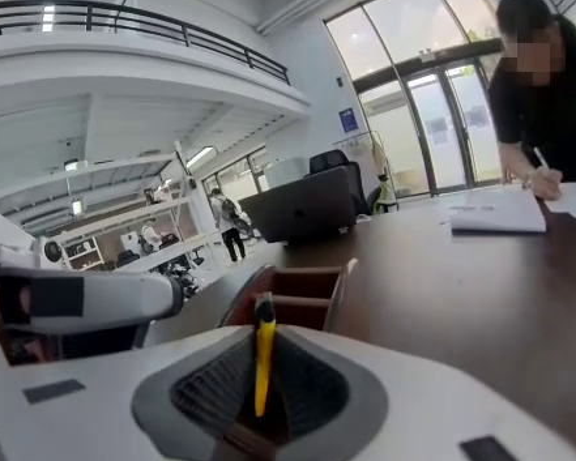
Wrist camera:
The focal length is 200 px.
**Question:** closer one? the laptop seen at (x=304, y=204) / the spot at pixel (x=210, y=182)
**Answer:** The laptop seen at (x=304, y=204)

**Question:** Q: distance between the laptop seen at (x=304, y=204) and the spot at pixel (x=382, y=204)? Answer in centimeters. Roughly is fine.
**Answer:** About 112 cm

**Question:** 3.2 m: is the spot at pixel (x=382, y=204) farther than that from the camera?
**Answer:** No

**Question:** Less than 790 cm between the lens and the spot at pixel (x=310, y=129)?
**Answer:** Yes

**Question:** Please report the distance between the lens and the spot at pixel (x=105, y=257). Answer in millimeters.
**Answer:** About 4060 mm

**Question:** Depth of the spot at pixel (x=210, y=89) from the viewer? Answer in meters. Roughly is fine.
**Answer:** About 1.82 m

